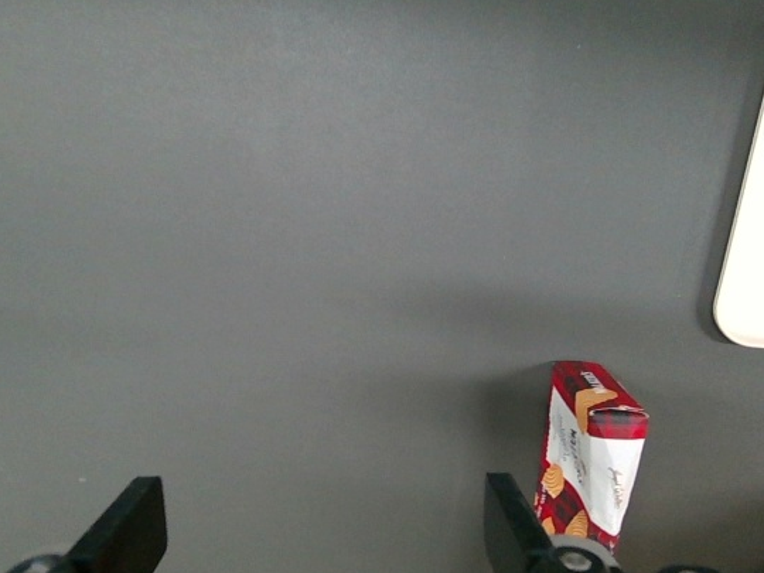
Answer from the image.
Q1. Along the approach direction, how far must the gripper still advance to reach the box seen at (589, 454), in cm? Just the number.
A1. 22.3

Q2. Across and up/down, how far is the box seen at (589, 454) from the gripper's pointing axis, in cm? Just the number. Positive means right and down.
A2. 18.1, 9.6

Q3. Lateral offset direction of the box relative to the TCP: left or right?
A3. right

